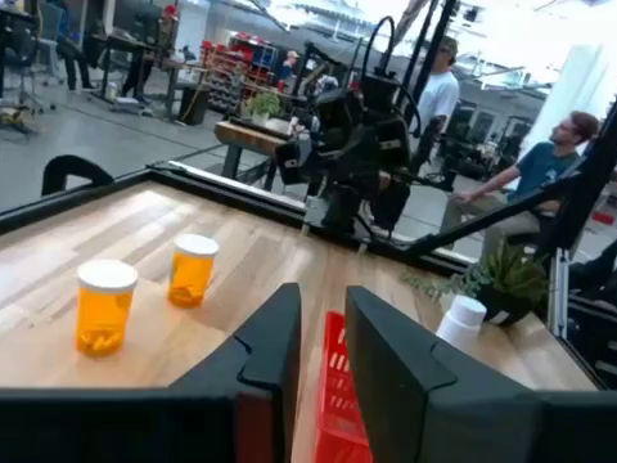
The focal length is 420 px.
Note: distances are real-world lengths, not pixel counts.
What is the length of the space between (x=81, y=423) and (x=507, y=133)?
4.253 meters

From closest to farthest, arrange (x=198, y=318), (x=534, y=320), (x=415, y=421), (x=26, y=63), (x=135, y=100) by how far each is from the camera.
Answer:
(x=415, y=421) < (x=198, y=318) < (x=534, y=320) < (x=26, y=63) < (x=135, y=100)

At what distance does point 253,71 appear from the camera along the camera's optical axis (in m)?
4.292

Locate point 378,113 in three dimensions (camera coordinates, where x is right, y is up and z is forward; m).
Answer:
(0.102, 0.172, 0.615)

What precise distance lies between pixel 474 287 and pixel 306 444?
394mm

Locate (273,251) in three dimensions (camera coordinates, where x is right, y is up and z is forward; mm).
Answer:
(-54, -30, 635)

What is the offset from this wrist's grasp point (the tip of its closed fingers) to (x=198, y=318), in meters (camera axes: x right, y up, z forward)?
(-0.116, -0.067, 0.305)

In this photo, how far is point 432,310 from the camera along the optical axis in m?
0.606

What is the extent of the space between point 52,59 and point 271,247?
4.754 metres

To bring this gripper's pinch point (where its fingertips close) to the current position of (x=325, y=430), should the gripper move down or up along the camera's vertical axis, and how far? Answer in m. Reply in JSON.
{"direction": "down", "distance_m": 0.100}

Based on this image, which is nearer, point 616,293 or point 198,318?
point 198,318

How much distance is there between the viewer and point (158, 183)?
2.511 feet

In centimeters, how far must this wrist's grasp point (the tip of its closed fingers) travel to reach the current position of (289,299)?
1.8

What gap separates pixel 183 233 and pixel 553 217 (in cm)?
62.6

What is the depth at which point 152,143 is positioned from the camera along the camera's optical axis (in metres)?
4.486

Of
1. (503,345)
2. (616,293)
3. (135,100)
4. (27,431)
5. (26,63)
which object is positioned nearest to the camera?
(27,431)

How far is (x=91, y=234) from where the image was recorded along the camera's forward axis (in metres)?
0.506

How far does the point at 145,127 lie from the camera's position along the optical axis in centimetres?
498.5

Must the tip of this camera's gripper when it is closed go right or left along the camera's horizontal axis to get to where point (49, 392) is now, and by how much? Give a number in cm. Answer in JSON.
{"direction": "left", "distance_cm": 2.7}

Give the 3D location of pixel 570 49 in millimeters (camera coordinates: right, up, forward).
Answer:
(2202, 1533, 3595)

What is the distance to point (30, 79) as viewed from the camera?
13.247ft

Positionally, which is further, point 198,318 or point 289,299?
point 198,318

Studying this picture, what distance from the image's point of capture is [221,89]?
14.783 feet

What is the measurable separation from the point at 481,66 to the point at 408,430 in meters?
4.323

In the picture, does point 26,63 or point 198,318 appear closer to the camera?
point 198,318

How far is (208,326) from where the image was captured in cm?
40.8

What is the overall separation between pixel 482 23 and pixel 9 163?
396.8 centimetres
